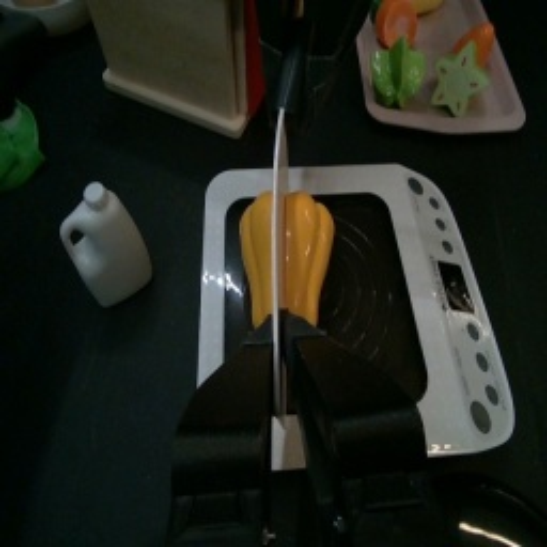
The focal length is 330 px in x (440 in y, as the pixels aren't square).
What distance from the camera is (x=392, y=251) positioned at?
0.235 meters

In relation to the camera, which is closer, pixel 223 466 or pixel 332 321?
pixel 223 466

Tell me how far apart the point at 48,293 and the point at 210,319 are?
134 millimetres

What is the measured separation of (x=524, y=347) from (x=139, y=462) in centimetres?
26.5

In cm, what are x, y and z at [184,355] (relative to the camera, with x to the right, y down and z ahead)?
(-5.7, 4.1, 22.9)

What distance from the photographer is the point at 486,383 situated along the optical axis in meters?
0.198

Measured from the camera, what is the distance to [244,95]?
295 millimetres

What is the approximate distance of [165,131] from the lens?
1.052 ft

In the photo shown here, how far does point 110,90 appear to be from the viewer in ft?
1.138

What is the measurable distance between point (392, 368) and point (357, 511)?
0.490 feet

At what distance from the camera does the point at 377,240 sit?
0.240 m

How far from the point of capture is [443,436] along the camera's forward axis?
182 millimetres

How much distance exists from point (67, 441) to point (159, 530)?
0.074m

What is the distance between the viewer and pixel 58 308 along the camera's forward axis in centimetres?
24.4

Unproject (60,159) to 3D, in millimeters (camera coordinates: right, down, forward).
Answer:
(-193, -81, 307)

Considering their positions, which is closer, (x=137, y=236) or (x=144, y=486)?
(x=144, y=486)

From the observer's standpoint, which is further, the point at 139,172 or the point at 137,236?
the point at 139,172

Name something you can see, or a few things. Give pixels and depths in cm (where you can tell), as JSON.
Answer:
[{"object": "orange squash", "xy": [285, 253]}, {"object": "white kitchen scale", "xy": [426, 204], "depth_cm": 24.8}, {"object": "white bottle", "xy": [103, 244], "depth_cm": 20.8}]
